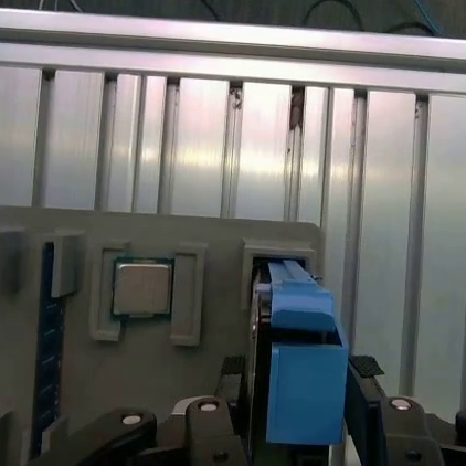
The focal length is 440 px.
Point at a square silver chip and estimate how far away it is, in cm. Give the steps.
Location: (143, 283)
Edge pixels: (114, 288), (171, 291)
Size in pixels = √((171 − 114)² + (291 − 288)²) = 57 px
True size ≈ 3.2 cm
Depth = focal length × true size ÷ size in pixels = 440 × 3.2 ÷ 57 = 24.7 cm
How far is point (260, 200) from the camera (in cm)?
27.7
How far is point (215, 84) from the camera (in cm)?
27.9
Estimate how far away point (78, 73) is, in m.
0.278
